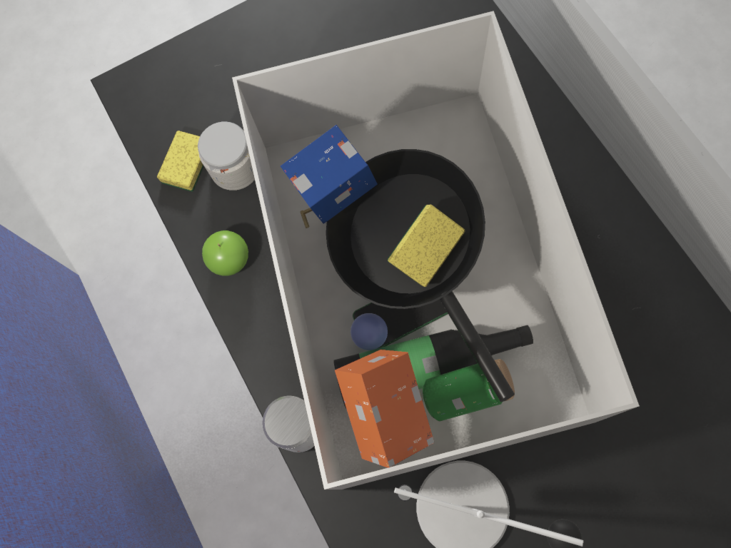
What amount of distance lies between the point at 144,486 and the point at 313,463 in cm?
64.4

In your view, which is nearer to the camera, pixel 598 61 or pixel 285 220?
pixel 598 61

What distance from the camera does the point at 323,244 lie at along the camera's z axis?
1185 millimetres

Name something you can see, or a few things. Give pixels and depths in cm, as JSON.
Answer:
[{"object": "ball", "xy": [565, 530], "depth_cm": 81.7}, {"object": "jar", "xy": [226, 155], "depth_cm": 114.3}]

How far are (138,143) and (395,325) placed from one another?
22.59 inches

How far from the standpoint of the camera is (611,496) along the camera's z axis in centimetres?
104.4

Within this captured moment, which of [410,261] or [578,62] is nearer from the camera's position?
[410,261]

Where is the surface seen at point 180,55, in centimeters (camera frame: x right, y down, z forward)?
(-34.5, -40.9, 131.7)

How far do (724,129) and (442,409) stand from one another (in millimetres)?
1425

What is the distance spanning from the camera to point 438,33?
1.05m

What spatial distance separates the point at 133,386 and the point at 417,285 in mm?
1069

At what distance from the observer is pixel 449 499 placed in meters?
1.04

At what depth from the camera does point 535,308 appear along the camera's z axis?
1.13 metres

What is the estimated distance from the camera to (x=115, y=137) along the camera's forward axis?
80.98 inches

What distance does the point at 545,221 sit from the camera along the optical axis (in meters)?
1.04

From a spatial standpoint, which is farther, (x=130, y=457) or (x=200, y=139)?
(x=130, y=457)

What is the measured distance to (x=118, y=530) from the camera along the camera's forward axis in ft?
4.26

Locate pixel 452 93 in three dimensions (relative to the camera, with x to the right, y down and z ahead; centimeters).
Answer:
(15.1, -31.5, 122.8)
